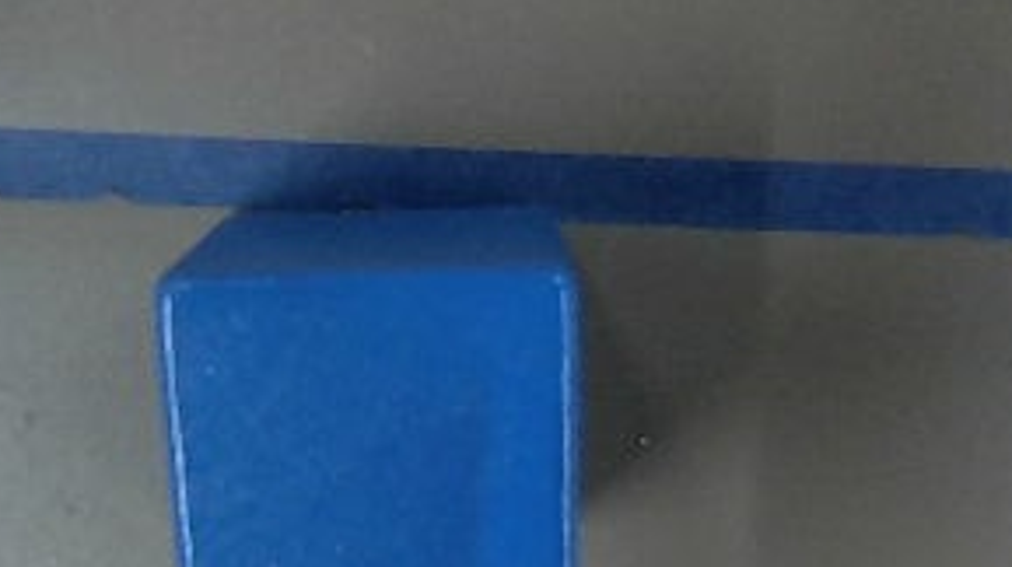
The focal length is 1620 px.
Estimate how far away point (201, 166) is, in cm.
23.2
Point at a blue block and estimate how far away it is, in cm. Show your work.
Pixel: (365, 369)
Opposite edges: (168, 437), (574, 430)
Size in pixels = √((574 − 168)² + (437 − 430)²) = 406 px
Physical size ≈ 4.9 cm
Distance = focal length × physical size / size in pixels = 1620 × 4.9 / 406 = 19.6 cm
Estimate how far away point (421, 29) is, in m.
0.226
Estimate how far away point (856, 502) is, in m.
0.247
